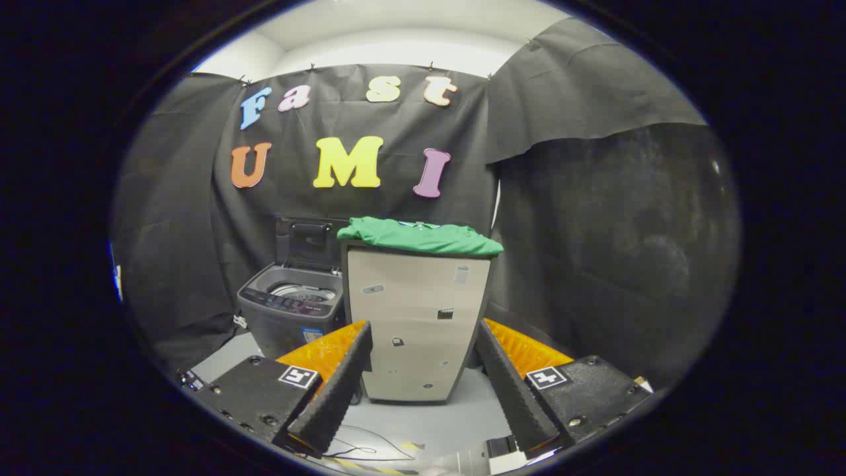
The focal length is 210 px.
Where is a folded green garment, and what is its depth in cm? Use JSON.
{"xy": [420, 237], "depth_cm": 54.7}
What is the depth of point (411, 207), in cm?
105.4
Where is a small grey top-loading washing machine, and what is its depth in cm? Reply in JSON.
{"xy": [291, 314], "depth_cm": 47.3}
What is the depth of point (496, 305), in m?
1.030
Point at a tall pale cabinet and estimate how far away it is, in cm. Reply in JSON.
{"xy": [416, 324], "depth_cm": 53.1}
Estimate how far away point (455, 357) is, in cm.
58.7
